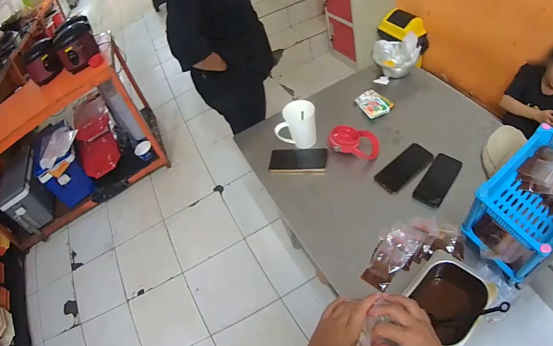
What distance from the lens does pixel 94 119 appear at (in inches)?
76.61

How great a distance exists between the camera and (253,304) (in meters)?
1.474

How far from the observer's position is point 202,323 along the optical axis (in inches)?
57.43

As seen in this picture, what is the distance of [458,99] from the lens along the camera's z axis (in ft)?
3.166

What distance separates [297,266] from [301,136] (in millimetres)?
821

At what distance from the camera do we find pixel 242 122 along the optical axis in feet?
5.103

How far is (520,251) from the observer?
569mm

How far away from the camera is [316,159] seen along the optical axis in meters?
0.998

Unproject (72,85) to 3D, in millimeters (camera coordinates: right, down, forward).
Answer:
(-1183, -447, 1584)

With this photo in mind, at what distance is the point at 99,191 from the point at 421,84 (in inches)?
79.03

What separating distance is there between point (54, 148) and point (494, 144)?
87.70 inches

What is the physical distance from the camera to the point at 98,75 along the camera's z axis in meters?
1.563

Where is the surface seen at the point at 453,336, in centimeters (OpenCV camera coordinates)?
(29.8, 30.1, 47.3)

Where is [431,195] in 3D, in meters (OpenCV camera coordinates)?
(0.390, 0.065, 0.779)

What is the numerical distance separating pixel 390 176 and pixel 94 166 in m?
1.792

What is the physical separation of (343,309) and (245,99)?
114.5cm

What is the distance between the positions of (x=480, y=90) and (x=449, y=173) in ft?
4.464

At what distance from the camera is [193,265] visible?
1654 mm
